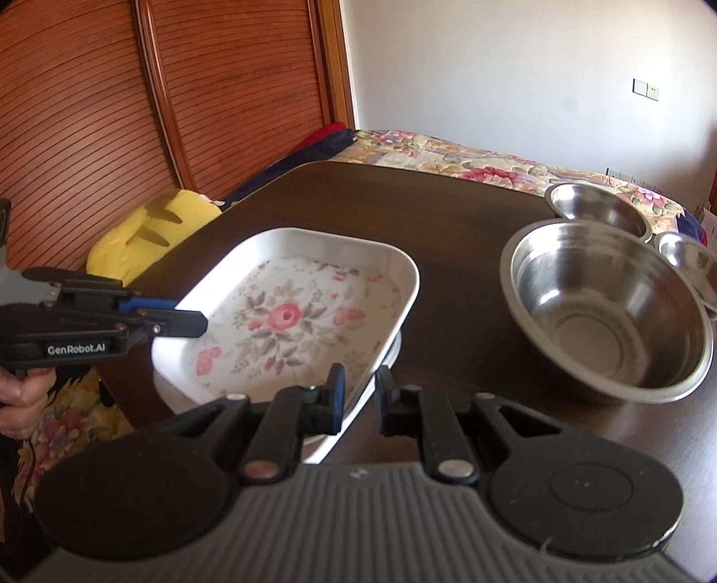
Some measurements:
**Question:** How far off is the spot at (x=542, y=392) from whoever took this picture?
(1) 3.0 ft
(2) 0.6 ft
(3) 1.4 ft
(4) 6.6 ft
**Answer:** (2)

**Question:** Distance, the spot at (x=418, y=140) to the spot at (x=439, y=76)?
(1) 2.6 ft
(2) 4.0 ft
**Answer:** (1)

**Question:** Depth of the spot at (x=192, y=47) from the viewer?
(1) 2.0 ft
(2) 1.1 ft
**Answer:** (1)

**Question:** Which sits in front relative to the camera, the spot at (x=318, y=411) or the spot at (x=387, y=49)?
(1) the spot at (x=387, y=49)
(2) the spot at (x=318, y=411)
**Answer:** (2)

**Question:** Depth to the spot at (x=439, y=83), please.
(1) 2.6 ft
(2) 1.2 ft
(3) 5.4 ft
(4) 11.5 ft
**Answer:** (3)

**Question:** Of the spot at (x=418, y=140) and the spot at (x=439, y=76), which lies nearer to the camera?
(1) the spot at (x=418, y=140)
(2) the spot at (x=439, y=76)
**Answer:** (1)

